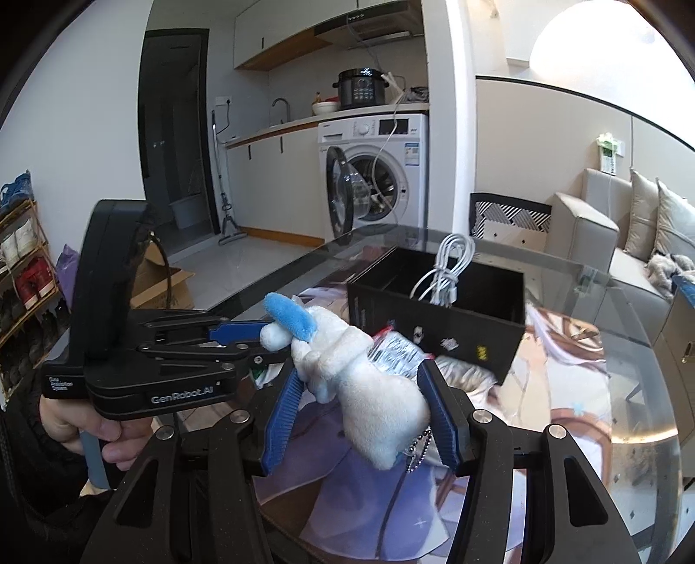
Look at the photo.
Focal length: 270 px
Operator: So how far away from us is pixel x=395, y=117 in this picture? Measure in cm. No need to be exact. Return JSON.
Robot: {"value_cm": 101}
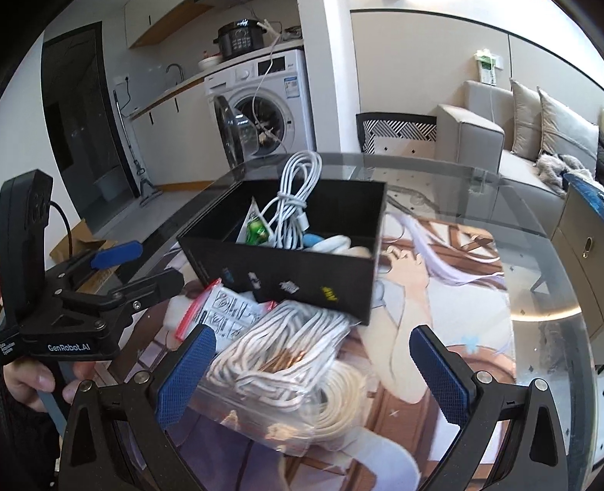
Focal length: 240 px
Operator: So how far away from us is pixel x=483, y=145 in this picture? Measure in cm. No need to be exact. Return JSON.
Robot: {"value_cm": 59}
